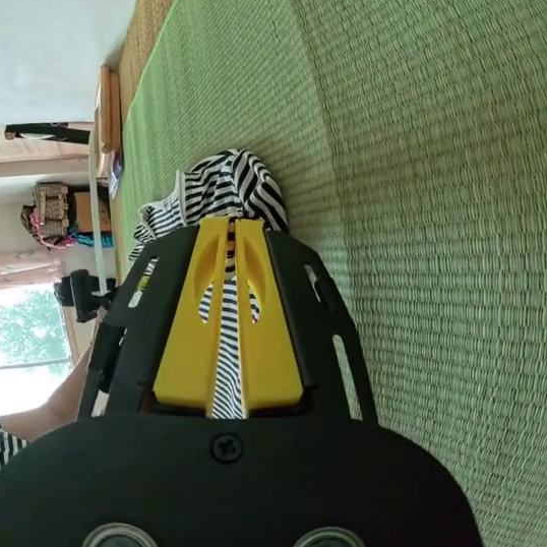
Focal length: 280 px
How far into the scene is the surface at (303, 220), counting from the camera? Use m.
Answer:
approx. 0.218 m
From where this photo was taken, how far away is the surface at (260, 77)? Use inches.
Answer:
approx. 8.6 in
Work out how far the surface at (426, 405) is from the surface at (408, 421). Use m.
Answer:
approx. 0.020 m
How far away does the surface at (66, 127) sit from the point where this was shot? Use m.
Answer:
approx. 1.129 m
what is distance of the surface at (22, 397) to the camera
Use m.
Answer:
approx. 2.635 m
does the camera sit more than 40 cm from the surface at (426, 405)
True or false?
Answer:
false
